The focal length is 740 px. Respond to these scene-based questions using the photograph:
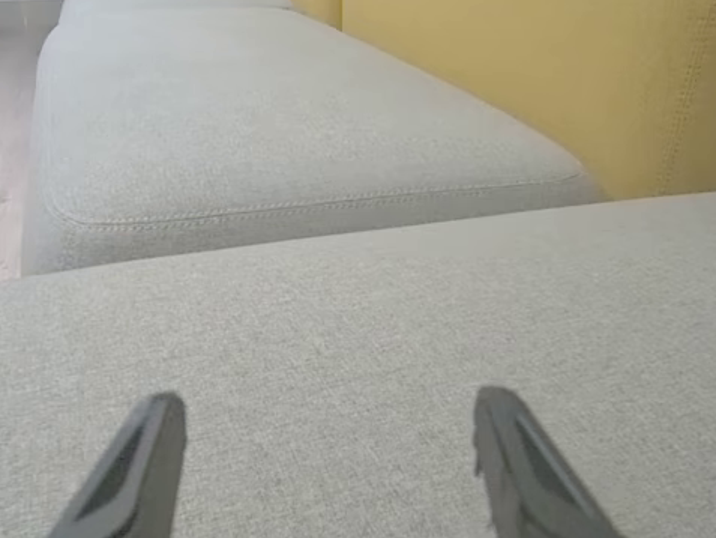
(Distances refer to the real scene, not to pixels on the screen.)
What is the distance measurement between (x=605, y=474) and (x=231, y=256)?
261 mm

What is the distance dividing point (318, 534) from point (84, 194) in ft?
1.559

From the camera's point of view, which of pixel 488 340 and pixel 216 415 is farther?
pixel 488 340

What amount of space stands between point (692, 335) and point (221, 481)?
0.778 ft

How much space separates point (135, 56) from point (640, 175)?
2.204ft

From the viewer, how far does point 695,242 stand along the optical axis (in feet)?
1.523

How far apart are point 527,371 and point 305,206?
1.178ft

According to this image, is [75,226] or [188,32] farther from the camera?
[188,32]

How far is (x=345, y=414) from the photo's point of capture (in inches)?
11.79

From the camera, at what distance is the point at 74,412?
0.300 metres

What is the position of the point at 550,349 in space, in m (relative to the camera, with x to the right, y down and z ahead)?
(0.090, 0.038, 0.346)

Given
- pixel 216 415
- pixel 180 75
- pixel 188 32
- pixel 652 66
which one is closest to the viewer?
pixel 216 415

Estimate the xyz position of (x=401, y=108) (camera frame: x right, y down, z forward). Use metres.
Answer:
(0.047, -0.176, 0.813)

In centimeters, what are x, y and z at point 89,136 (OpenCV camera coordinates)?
(-27.3, -13.6, 73.2)

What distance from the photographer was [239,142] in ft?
2.300

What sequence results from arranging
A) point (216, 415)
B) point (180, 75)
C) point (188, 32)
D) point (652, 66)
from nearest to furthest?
point (216, 415) → point (652, 66) → point (180, 75) → point (188, 32)

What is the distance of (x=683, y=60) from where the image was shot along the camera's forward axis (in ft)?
2.332

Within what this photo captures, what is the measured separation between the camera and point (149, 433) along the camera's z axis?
92 millimetres

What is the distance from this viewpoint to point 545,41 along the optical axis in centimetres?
88.6

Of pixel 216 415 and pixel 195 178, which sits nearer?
pixel 216 415

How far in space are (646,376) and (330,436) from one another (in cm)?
14.6

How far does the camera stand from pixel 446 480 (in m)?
0.269

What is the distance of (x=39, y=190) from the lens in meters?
0.679
